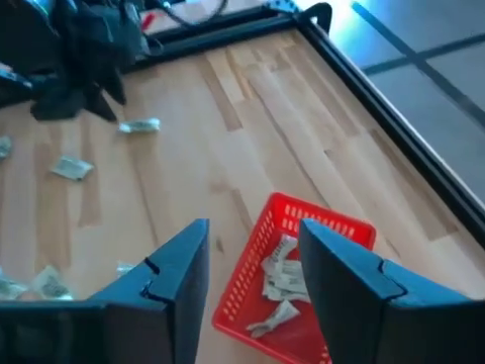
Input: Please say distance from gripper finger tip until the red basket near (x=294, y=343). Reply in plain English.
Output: I estimate 10.3 in.
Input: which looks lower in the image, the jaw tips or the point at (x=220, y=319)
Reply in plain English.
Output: In the image, the point at (x=220, y=319) appears lower than the jaw tips.
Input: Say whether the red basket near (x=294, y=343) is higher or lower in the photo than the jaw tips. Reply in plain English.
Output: The red basket near (x=294, y=343) is lower in the photo.
